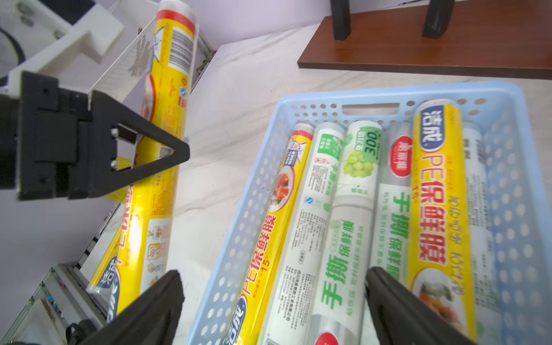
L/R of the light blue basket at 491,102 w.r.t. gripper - right
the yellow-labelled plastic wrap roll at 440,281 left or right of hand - right
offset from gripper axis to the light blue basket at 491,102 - 22.0 cm to the right / 5.7 cm up
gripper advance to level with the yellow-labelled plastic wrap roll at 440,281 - 3.0 cm
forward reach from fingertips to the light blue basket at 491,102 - 14.2 cm
